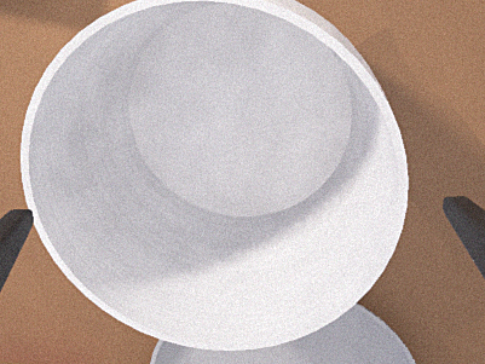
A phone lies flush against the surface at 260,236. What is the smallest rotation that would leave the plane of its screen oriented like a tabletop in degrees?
76°
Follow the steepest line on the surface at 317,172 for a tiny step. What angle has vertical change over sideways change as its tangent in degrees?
0°
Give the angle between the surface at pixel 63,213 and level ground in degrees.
89°
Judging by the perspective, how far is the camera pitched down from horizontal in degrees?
65°
